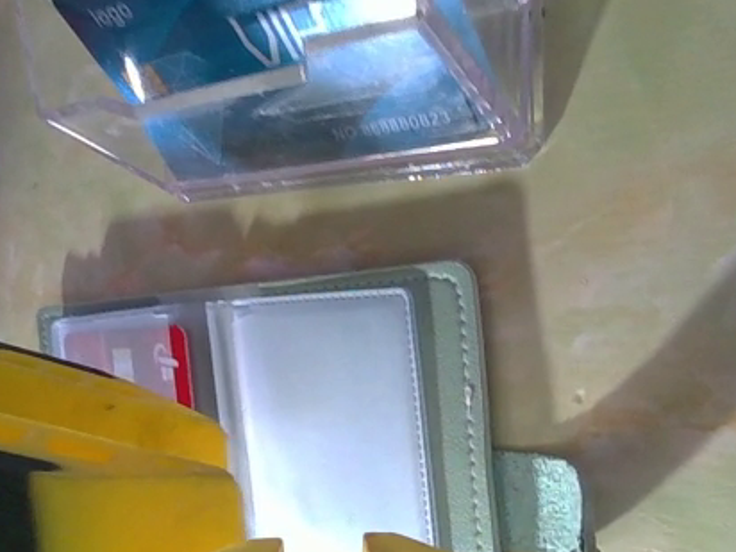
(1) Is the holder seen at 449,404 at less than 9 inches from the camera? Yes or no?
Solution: Yes.
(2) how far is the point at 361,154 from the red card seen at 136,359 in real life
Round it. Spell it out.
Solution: Four inches.
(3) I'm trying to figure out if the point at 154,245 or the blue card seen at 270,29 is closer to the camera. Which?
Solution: The blue card seen at 270,29.
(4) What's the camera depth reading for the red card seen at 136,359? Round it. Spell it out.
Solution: Eight inches.
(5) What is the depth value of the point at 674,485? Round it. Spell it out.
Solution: Five inches.
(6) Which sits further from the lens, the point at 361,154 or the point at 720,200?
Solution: The point at 361,154.
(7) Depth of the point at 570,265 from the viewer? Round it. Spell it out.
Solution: Six inches.
